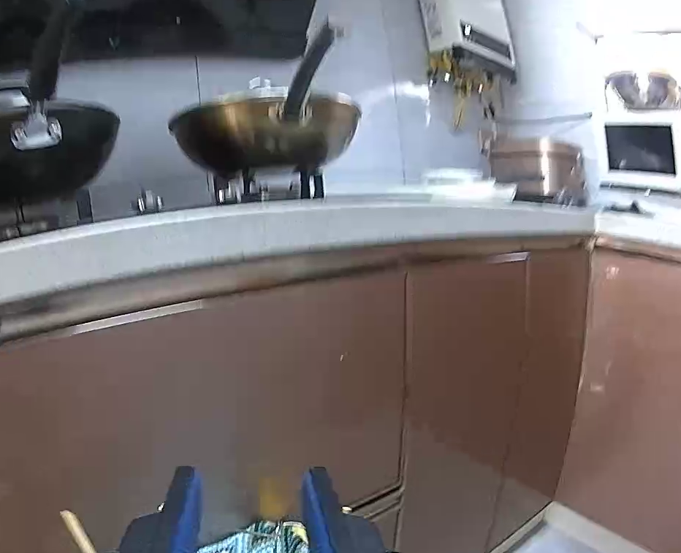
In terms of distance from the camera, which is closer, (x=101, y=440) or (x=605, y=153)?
(x=101, y=440)

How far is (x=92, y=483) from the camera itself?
333 mm

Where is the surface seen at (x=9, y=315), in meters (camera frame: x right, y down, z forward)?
(-0.259, 0.020, 0.285)

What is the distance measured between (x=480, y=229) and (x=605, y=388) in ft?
1.876

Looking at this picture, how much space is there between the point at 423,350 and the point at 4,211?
0.605 meters

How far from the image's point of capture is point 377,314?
516 millimetres

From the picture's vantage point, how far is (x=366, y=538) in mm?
84

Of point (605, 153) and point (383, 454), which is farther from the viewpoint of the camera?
point (605, 153)

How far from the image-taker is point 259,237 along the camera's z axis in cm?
41.1

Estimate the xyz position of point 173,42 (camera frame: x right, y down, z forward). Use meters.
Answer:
(-0.323, -0.524, 0.833)

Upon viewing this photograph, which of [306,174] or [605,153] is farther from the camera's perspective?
[605,153]

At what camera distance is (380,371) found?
531mm

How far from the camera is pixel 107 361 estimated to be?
33.8 centimetres

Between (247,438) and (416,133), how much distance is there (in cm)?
114.0

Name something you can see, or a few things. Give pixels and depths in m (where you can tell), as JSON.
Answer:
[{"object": "microwave", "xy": [639, 150]}, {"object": "white countertop", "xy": [186, 238], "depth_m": 0.369}]

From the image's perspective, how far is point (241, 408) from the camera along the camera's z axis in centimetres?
42.2

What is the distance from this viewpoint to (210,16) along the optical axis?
0.827m

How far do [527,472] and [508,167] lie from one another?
3.000ft
